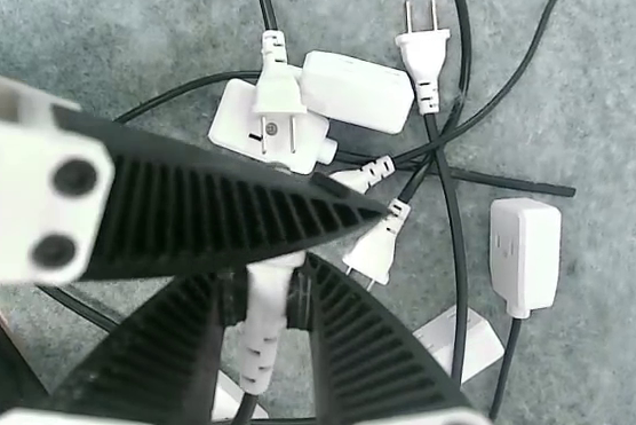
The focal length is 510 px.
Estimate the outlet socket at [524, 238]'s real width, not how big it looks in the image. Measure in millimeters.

About 32 millimeters

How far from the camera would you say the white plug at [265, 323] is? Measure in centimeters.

About 12.8 centimeters

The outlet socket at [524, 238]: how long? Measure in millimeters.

About 58 millimeters

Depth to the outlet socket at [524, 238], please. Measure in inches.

About 9.3 inches

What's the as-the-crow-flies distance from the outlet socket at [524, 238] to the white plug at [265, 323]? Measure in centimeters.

About 15.3 centimeters

